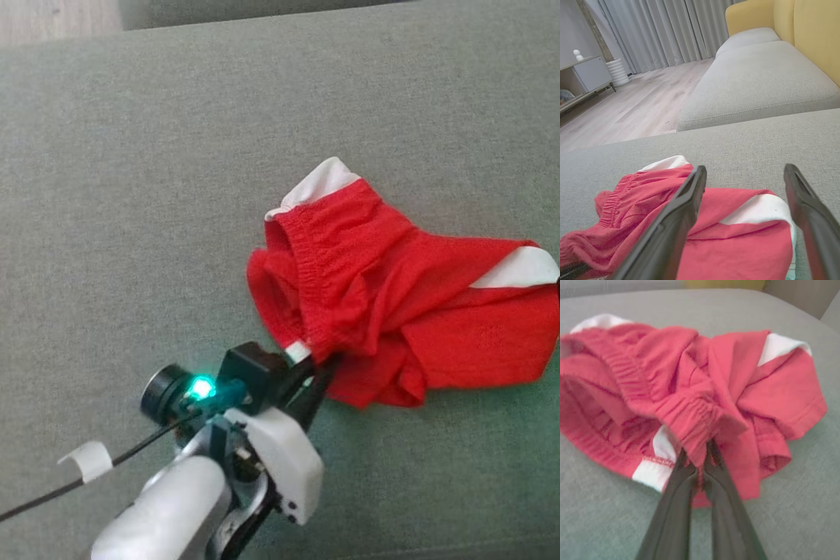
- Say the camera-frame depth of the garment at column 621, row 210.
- 23.3 cm
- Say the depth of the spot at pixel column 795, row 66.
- 73.6 cm
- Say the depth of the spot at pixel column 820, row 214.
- 6.4 cm
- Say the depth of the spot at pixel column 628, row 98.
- 262.7 cm
